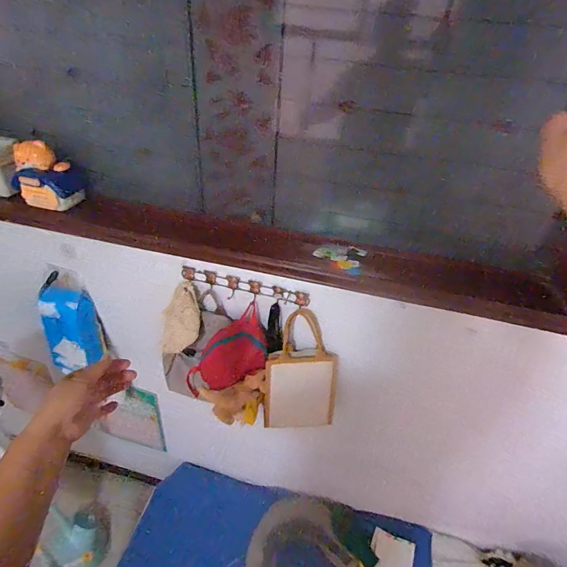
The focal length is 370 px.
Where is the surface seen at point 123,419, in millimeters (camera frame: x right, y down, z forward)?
(-769, 652, 1801)

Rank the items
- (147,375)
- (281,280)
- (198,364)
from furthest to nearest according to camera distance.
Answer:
1. (147,375)
2. (198,364)
3. (281,280)

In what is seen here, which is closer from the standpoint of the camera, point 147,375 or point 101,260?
point 101,260

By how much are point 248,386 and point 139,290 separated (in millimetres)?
672

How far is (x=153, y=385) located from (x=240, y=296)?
92.1 centimetres

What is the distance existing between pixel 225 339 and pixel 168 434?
2.907 feet

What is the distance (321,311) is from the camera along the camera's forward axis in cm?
122.7

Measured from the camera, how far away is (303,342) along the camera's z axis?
127.5 centimetres

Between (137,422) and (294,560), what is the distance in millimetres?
963

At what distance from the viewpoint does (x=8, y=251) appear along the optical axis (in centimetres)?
120.3

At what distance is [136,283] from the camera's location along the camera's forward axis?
156.3 cm

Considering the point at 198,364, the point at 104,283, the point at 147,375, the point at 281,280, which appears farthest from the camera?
the point at 147,375

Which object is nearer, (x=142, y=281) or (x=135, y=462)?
(x=142, y=281)

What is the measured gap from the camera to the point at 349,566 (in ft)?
5.689

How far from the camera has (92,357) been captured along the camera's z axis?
1.610 metres

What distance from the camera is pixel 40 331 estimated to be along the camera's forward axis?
146.6 centimetres

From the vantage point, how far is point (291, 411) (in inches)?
54.83

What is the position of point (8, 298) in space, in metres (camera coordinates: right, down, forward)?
(-0.974, 0.055, 1.328)

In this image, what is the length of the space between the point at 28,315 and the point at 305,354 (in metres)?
1.042

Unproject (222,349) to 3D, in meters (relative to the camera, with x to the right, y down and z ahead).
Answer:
(-0.213, 0.229, 1.298)

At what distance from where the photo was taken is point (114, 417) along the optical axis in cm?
177.9

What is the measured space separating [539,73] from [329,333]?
3.239 feet

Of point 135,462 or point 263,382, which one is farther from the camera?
point 135,462
